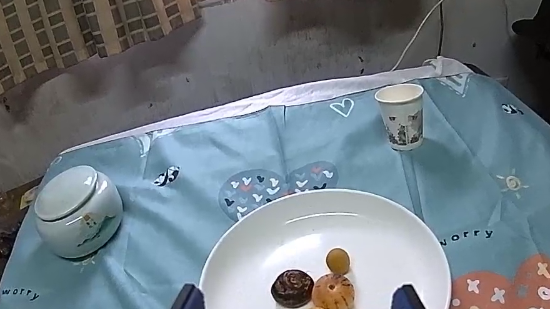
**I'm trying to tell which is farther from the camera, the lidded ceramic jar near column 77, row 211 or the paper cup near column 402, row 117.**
The paper cup is more distant.

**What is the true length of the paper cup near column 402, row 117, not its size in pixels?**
I'd say 9.7 centimeters.

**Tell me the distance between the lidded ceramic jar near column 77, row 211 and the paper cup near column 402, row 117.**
About 46.1 centimeters apart.

